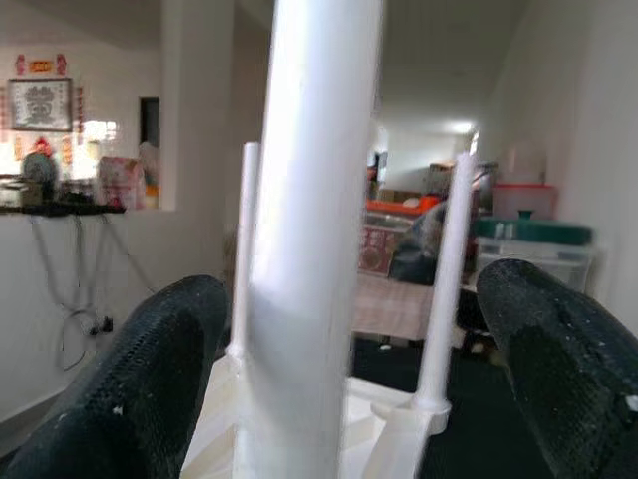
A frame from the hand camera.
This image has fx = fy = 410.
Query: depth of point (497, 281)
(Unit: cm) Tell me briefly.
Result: The camera is separated from point (497, 281) by 9.2 centimetres.
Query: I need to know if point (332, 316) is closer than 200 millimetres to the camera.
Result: yes
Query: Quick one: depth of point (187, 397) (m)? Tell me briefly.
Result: Relative to the camera, point (187, 397) sits at a depth of 0.074 metres.
